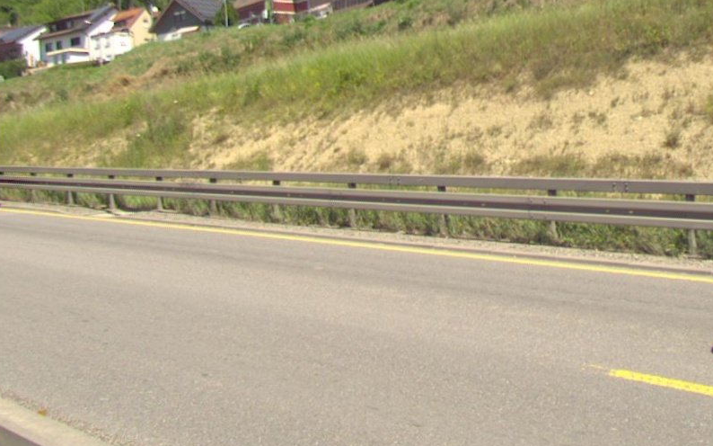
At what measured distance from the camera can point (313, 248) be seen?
42.4ft

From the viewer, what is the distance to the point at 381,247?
12.7 metres

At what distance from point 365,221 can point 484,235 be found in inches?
101

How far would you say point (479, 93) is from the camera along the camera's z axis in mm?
20667

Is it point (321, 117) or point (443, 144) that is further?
point (321, 117)

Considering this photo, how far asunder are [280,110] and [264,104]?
1079mm

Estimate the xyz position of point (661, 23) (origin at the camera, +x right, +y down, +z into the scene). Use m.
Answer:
(6.54, -4.12, 18.33)

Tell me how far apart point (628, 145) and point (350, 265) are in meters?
7.44

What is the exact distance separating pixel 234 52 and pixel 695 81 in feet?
169

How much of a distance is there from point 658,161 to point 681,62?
3252 millimetres

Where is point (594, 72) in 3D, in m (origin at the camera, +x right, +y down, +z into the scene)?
(5.11, -3.11, 18.61)

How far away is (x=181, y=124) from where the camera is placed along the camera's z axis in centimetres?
2801

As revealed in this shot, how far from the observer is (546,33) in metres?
20.9

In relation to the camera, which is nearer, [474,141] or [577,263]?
[577,263]

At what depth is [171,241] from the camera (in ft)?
47.8

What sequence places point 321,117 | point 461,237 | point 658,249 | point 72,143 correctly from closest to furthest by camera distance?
point 658,249 → point 461,237 → point 321,117 → point 72,143

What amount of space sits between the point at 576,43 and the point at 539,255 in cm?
1058

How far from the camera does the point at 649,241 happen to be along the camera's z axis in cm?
1041

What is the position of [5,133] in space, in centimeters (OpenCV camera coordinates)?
(-759, -196, 2060)

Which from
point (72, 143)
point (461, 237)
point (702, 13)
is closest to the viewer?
point (461, 237)

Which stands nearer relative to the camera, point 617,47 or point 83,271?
point 83,271

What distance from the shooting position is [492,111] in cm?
1958

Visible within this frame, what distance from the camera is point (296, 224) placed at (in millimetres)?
15601
